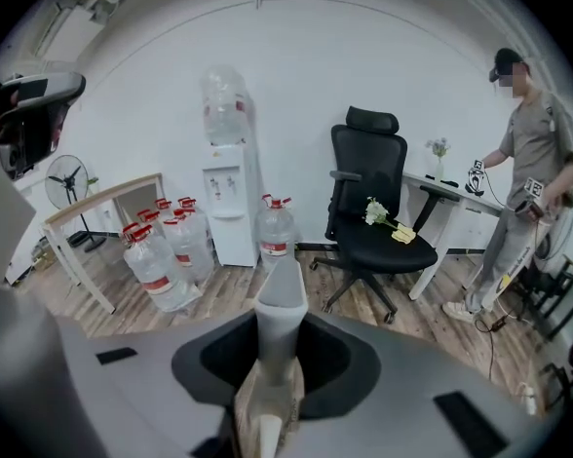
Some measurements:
Input: Distance from camera: which is greater, pixel (186, 305) or pixel (345, 254)?
Output: Farther: pixel (186, 305)
Input: Please estimate how far pixel (345, 254) lies from pixel (279, 125).
Output: ~35.2in
Input: Please compute the straight-line distance between pixel (304, 137) and pixel (390, 166).
Output: Close to 22.9in.
Input: distance camera pixel (304, 137)
Output: 35.5in.
Input: Which is nearest the camera out of pixel (303, 161) and pixel (181, 246)?
Output: Pixel (181, 246), it seems.
Input: Based on this photo, what's the distance between pixel (186, 305) and pixel (303, 161)?
Output: About 47.7in.
Input: Please verify whether the lens is less than 50in from pixel (279, 125).
Output: Yep.
